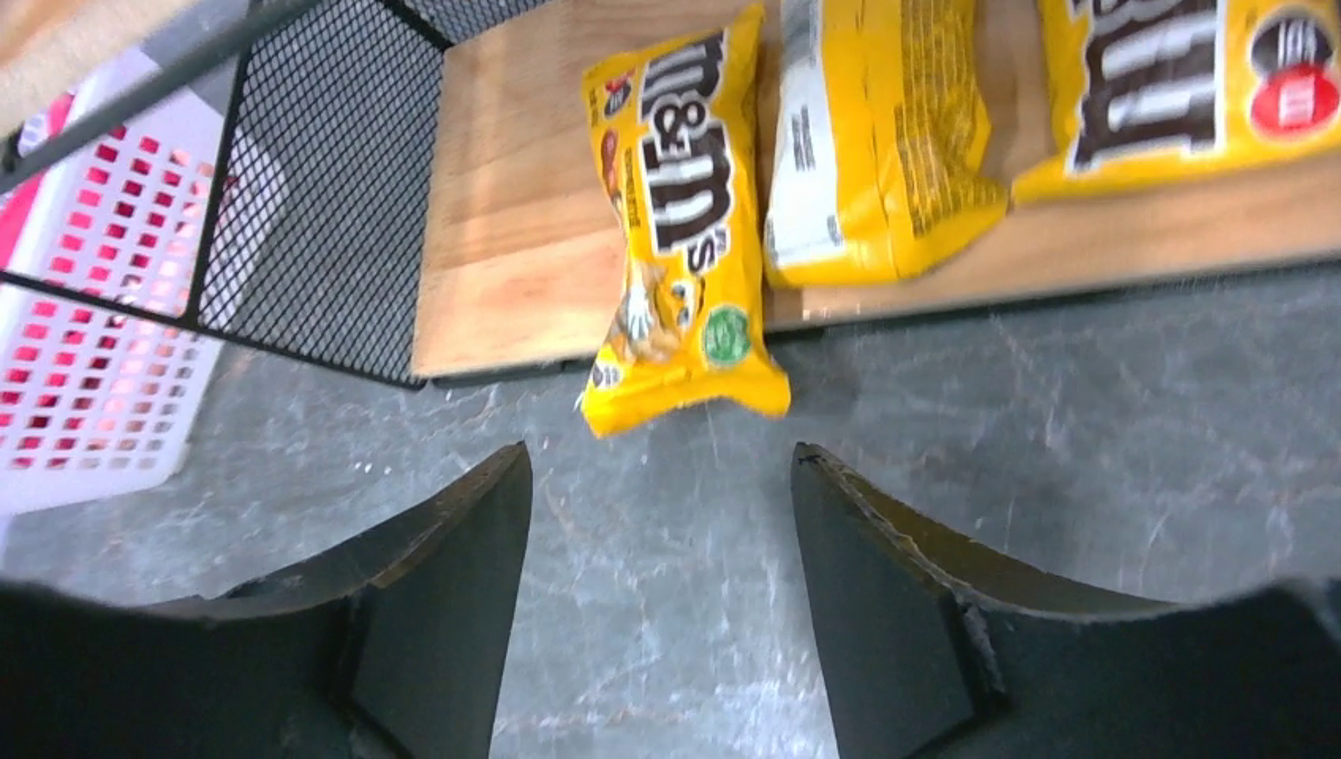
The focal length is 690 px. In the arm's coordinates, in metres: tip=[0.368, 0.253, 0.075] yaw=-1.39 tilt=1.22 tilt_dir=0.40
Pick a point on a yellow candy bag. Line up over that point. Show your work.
Yellow candy bag: pixel (682, 356)
Spot straight below the gripper: (770, 489)
Error right in the image ≈ -0.011 m
Error up in the image ≈ 0.034 m
Image right, in the arm's axes = (cos(yaw), sin(yaw)) = (cos(-1.39), sin(-1.39)) = (0.180, -0.984)
Image up, in the arm's axes = (-sin(yaw), cos(yaw)) = (0.984, 0.180)
Move = error right × image right + error up × image up = -0.011 × (0.180, -0.984) + 0.034 × (0.984, 0.180) = (0.031, 0.017) m
New position = tip + move = (0.368, 0.253) + (0.031, 0.017) = (0.399, 0.270) m
Length of the move = √(0.031² + 0.017²) = 0.035 m
Already lined up (within 0.02 m)? 0.035 ≥ 0.02, so no
